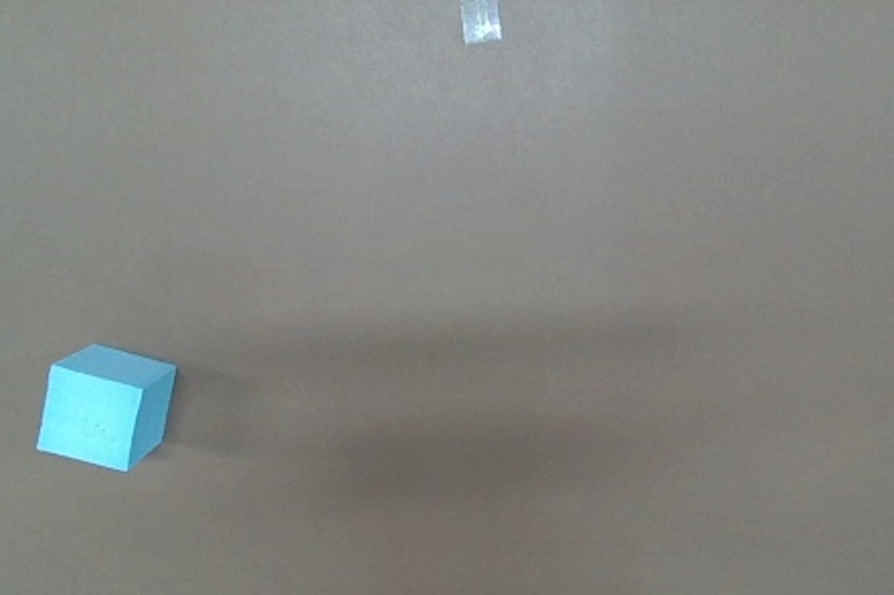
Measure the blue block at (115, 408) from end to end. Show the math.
Real span ≈ 7.9 cm
Edges: (46, 391), (164, 421)
Span in pixels = √((164 − 46)² + (421 − 391)²) = 122 px
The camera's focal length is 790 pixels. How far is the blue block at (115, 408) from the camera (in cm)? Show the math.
Depth = focal length × real span ÷ span in pixels = 790 × 7.9 ÷ 122 = 51.2 cm
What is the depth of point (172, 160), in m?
0.532
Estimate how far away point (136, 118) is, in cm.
52.6
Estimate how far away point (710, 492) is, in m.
0.579
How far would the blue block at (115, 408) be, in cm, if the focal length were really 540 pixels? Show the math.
Depth = focal length × real span ÷ span in pixels = 540 × 7.9 ÷ 122 = 35.0 cm
